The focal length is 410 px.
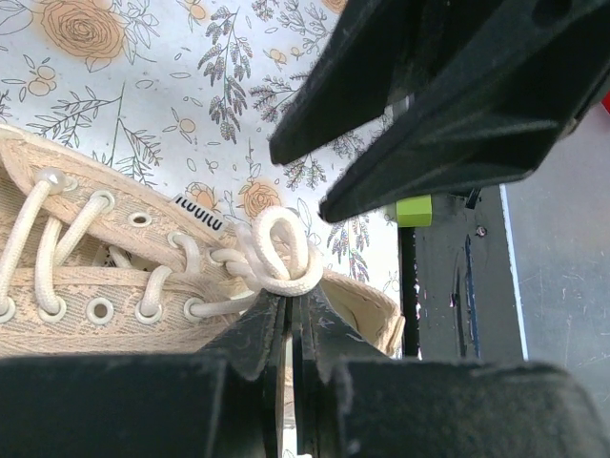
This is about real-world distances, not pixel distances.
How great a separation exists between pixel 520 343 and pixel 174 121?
329 mm

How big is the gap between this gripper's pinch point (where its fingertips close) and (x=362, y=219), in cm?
16.1

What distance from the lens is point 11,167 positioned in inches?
5.73

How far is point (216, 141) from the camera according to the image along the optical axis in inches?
10.05

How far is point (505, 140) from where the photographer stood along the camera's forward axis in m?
0.144

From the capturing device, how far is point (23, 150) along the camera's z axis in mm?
153

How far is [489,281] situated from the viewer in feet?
1.164

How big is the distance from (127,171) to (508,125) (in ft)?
0.605

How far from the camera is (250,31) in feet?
0.975

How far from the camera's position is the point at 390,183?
0.430ft

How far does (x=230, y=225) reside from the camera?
0.584 feet

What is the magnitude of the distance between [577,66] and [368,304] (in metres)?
0.115

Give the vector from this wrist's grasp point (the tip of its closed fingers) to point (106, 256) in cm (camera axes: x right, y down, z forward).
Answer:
(-7.1, -1.0, 0.2)

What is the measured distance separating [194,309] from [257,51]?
220 mm

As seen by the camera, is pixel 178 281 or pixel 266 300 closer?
pixel 266 300

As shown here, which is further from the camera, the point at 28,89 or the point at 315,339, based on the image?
the point at 28,89

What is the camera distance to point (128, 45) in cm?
24.3

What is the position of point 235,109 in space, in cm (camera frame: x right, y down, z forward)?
(-4.6, -7.9, 27.0)

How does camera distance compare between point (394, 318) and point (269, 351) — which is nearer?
point (269, 351)

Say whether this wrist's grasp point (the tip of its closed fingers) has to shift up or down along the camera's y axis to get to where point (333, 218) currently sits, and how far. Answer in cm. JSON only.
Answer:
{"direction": "up", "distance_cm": 2.4}

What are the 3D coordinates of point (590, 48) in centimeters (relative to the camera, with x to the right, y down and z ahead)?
(7.8, -4.9, 11.2)

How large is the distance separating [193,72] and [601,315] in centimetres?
47.3

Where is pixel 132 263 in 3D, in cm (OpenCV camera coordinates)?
(-6.5, 1.3, 15.2)

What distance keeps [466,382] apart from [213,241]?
146mm

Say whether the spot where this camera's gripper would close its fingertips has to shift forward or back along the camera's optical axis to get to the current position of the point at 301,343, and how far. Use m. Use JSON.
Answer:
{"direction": "back", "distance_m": 0.065}

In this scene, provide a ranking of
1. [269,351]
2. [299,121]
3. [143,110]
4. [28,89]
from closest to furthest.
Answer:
1. [269,351]
2. [299,121]
3. [28,89]
4. [143,110]

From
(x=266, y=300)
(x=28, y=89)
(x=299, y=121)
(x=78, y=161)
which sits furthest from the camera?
(x=28, y=89)
